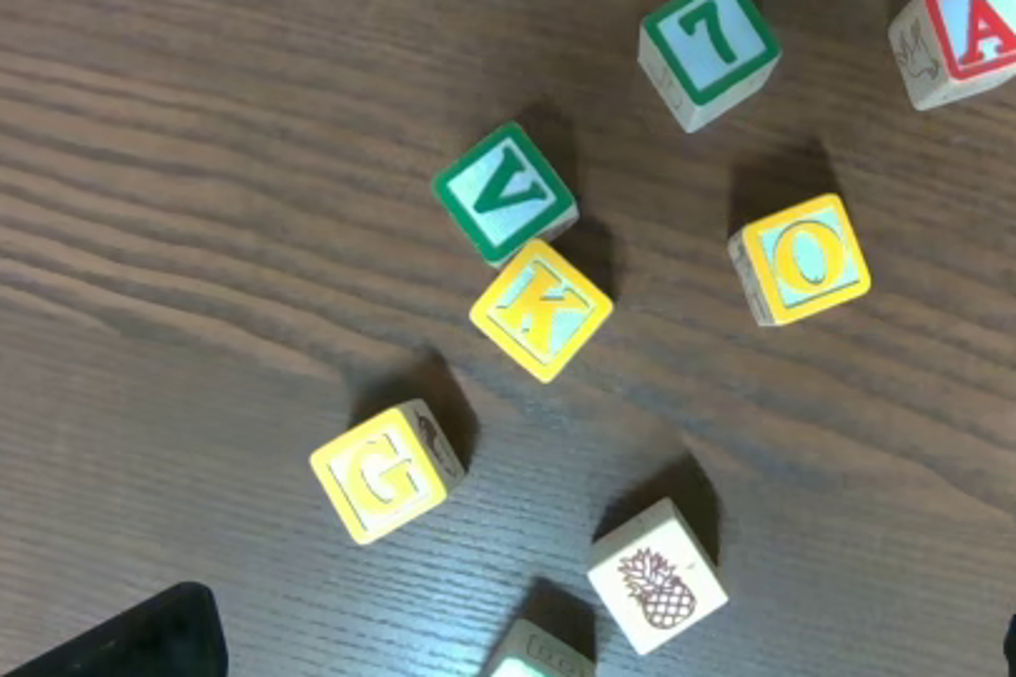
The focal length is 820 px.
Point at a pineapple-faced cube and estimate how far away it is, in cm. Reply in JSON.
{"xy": [656, 580], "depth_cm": 22.8}
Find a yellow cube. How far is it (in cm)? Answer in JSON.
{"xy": [543, 307], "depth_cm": 22.8}
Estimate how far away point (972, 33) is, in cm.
22.7
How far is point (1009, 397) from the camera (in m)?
0.257
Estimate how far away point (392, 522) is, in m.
0.229
